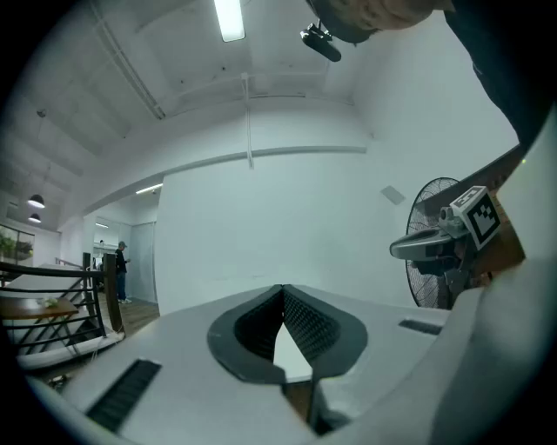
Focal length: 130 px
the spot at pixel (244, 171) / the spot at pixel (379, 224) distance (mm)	1355
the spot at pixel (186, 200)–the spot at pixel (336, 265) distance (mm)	1446
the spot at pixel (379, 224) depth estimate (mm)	1041
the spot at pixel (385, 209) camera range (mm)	1078
